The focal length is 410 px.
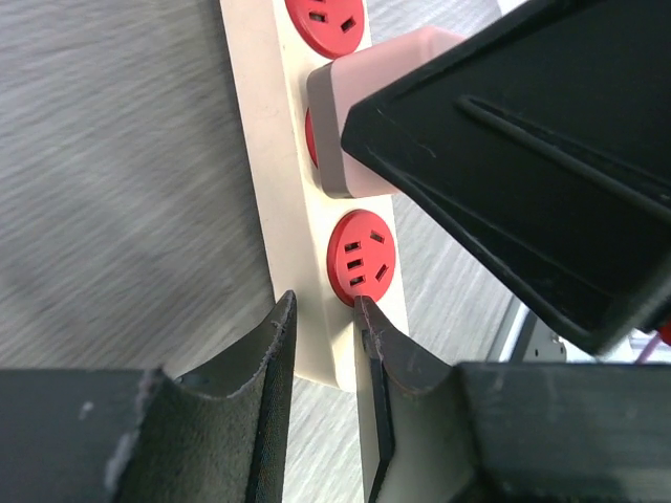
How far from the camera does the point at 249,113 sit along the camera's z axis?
0.14m

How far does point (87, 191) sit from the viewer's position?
122 mm

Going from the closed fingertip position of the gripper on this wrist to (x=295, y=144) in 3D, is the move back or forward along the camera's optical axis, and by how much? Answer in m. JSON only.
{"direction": "back", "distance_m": 0.018}

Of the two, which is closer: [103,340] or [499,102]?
[499,102]

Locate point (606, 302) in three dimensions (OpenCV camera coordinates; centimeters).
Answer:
(4.6, 0.8, 7.0)

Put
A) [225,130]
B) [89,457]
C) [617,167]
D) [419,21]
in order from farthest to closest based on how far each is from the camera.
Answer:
[419,21] → [225,130] → [617,167] → [89,457]

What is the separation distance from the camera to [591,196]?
7.0 centimetres

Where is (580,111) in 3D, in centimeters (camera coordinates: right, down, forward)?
(4.2, -2.5, 7.0)

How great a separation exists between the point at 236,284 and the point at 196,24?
0.10m

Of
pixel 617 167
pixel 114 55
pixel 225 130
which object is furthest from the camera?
pixel 225 130

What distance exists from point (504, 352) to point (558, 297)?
0.25 metres

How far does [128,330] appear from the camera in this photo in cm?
12.7

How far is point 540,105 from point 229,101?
0.394ft

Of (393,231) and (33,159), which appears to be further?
(393,231)

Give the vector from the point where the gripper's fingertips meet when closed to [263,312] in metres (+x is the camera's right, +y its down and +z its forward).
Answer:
(-0.025, 0.005, 0.012)

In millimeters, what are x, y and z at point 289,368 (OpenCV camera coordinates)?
(-14, 34, 122)

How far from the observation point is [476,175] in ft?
0.28

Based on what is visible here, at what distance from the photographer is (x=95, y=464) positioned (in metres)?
0.03

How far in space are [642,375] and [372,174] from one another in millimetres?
93

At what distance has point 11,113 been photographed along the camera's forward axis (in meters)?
0.11

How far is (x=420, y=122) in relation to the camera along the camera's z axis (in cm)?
9.3

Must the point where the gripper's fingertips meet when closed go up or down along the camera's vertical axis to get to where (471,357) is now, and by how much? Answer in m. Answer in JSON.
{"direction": "down", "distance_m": 0.050}

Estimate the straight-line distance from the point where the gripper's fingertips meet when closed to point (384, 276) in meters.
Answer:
0.02

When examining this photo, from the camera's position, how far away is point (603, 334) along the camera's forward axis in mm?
65

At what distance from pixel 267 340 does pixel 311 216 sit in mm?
50

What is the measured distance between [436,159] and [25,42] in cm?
11.9

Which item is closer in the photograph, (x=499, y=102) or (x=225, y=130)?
(x=499, y=102)
